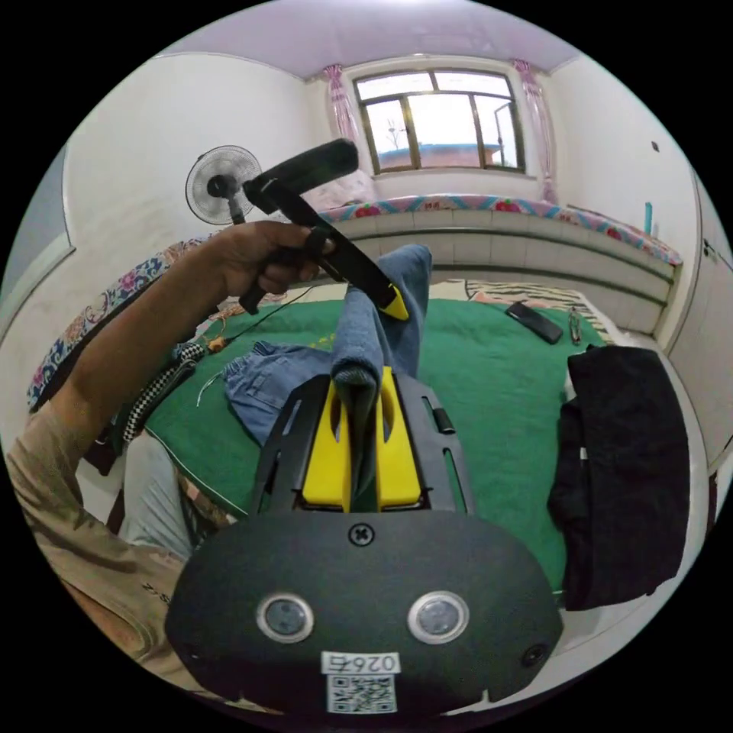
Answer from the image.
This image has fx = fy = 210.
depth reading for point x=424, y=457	7.1 centimetres
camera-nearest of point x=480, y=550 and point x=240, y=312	Point x=480, y=550
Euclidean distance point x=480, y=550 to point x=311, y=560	4.3 centimetres
